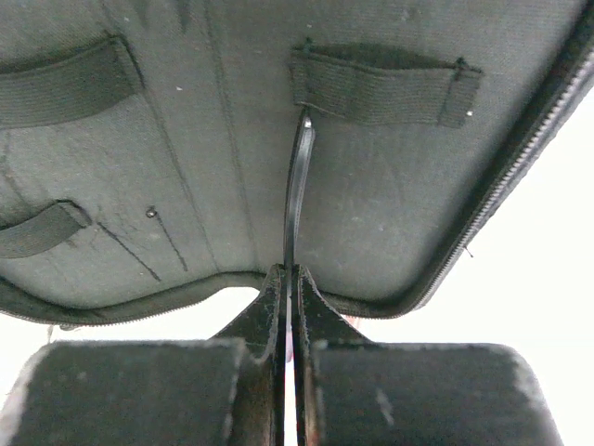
> how about the spot at (x=439, y=386), is it farther than 0.055 m from the camera
no
> How far away from the viewer does the spot at (x=297, y=266) sit in m? Leave out the unit.
0.140
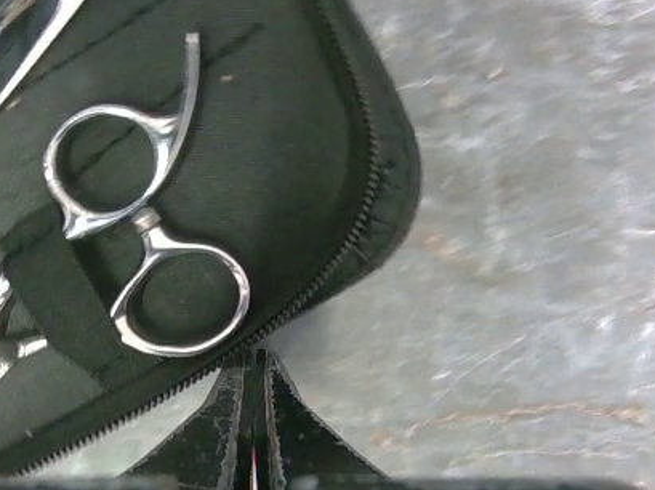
> how about the spot at (x=263, y=69), is it farther than 0.07 m from the camera
yes
> How far away from the viewer does the spot at (x=127, y=69) sit in m? Leave out the unit.
0.137
